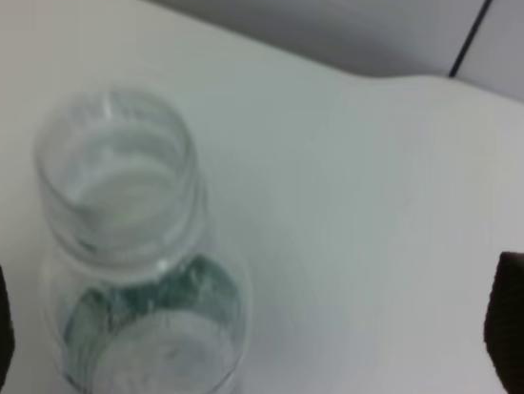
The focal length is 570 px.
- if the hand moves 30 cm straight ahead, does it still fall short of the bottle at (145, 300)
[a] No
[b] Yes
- [a]
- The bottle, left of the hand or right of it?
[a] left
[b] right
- [a]
